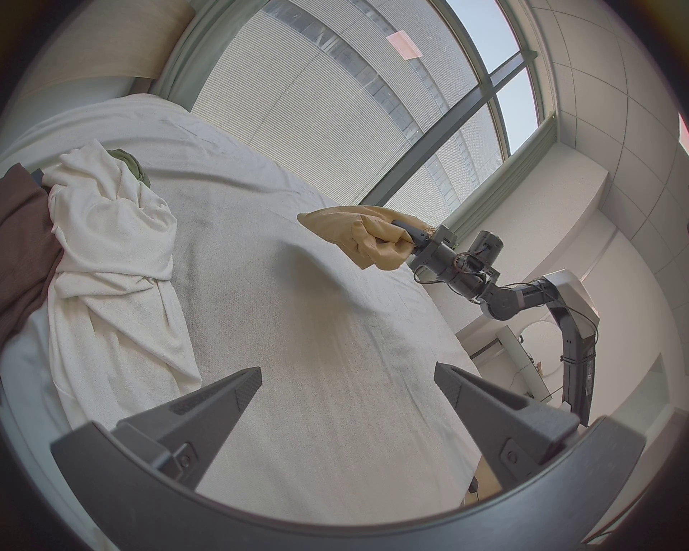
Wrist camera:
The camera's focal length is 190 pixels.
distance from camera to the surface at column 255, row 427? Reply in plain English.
The distance from the camera to the surface at column 255, row 427 is 0.5 feet.
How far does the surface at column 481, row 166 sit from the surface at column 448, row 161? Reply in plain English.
Measured point to point, the surface at column 448, row 161 and the surface at column 481, row 166 are 1.5 feet apart.
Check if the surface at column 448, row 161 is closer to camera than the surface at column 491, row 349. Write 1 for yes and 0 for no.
1
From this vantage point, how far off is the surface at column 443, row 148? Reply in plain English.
Looking through the camera, the surface at column 443, row 148 is about 3.9 feet away.
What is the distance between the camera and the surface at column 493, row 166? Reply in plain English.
In this image, the depth of the surface at column 493, row 166 is roughly 4.7 feet.
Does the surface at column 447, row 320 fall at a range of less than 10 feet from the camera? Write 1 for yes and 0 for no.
1
